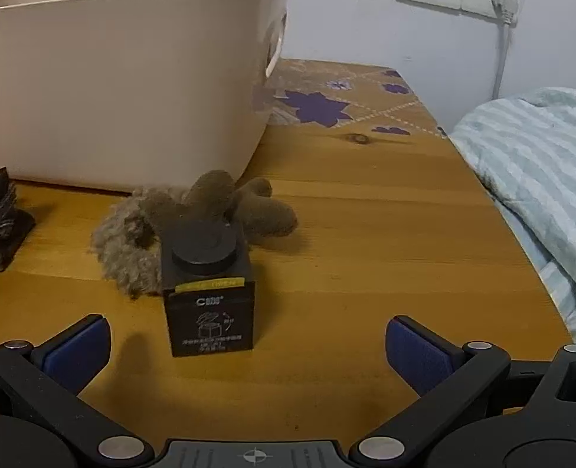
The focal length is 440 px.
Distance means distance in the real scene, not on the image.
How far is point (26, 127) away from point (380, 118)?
0.284m

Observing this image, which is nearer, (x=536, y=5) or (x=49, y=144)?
(x=49, y=144)

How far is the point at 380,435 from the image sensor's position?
2.49 inches

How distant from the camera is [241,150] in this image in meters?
0.244

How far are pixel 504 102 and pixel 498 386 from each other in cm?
43.7

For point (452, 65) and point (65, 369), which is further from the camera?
point (452, 65)

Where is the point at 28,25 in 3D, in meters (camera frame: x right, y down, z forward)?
(-0.125, -0.102, 0.170)

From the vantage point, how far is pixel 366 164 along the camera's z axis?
0.305 meters

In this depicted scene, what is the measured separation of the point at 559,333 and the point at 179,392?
18.1 cm

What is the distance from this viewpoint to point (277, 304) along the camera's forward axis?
0.642ft

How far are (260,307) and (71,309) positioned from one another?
86 mm

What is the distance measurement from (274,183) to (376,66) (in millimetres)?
311

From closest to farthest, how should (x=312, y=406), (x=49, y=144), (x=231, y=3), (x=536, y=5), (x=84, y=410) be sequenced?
(x=84, y=410), (x=312, y=406), (x=231, y=3), (x=49, y=144), (x=536, y=5)

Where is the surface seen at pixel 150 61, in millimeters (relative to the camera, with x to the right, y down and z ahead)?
(-63, -80, 186)

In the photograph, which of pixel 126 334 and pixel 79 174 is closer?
pixel 126 334

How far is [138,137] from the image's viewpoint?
21.6cm

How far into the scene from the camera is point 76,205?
0.242 m

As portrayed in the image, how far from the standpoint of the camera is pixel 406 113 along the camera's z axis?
1.285ft

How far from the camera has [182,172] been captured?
23.0 cm

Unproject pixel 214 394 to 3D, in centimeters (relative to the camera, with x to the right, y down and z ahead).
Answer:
(-2.7, 6.0, 15.6)

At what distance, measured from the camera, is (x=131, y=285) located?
7.23 inches

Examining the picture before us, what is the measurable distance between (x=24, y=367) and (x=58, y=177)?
0.195 metres

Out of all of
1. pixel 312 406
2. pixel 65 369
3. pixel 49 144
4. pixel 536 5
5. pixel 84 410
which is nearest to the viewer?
pixel 84 410
